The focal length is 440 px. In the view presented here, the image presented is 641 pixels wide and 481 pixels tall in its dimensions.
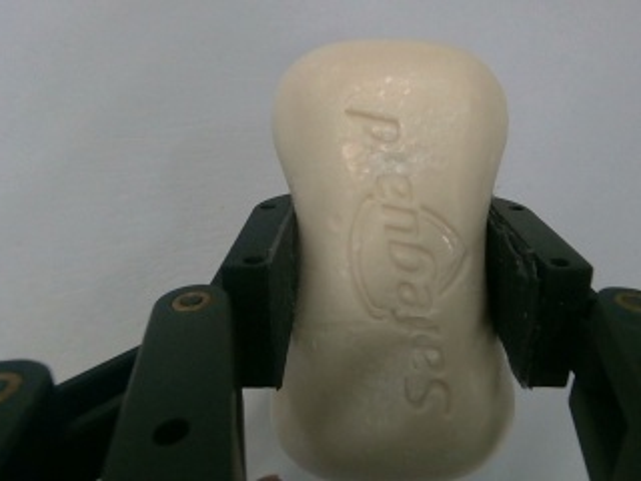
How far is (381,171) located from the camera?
75 millimetres

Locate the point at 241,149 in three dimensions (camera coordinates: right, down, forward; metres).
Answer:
(-0.025, -0.030, 0.145)

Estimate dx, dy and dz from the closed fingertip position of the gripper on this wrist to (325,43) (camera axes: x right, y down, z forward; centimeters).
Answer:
(-1.3, -6.3, 4.2)

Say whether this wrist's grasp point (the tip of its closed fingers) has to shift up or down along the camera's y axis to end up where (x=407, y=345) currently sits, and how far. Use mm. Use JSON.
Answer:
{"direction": "down", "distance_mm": 23}

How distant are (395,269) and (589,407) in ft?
0.126

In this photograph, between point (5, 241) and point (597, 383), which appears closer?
point (597, 383)

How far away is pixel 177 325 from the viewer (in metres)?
0.068

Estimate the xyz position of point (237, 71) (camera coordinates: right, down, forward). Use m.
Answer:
(-0.027, -0.056, 0.148)

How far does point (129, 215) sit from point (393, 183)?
9.9 centimetres

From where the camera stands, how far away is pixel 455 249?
0.251ft

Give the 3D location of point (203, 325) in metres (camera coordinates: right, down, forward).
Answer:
(-0.018, 0.013, 0.068)

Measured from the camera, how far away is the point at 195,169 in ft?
0.472

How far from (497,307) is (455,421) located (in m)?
0.024

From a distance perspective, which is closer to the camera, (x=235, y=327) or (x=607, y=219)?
(x=235, y=327)

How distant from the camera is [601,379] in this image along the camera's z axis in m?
0.063

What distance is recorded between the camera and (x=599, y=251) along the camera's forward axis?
0.141m

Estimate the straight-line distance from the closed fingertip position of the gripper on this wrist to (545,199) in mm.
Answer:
73

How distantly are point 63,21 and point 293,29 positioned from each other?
7.5 centimetres

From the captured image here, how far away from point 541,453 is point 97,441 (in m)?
0.128

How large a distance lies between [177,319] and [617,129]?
15.9 cm

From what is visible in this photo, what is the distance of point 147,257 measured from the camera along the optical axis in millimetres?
140

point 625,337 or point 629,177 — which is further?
point 629,177

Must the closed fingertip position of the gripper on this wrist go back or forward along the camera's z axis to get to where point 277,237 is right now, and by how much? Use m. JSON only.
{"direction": "back", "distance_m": 0.025}

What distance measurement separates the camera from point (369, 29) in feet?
0.492

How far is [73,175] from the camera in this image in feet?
0.471
